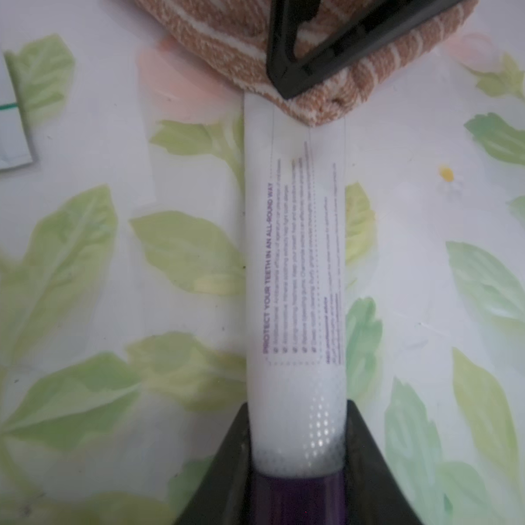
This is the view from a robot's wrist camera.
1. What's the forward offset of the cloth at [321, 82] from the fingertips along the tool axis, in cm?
7.4 cm forward.
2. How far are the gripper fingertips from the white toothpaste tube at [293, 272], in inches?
1.8 in.
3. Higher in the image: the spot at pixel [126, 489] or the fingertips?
The fingertips.
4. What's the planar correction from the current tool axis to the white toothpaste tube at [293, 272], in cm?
0.4 cm left; 3.7 cm up.
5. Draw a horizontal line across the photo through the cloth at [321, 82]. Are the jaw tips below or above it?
Below.
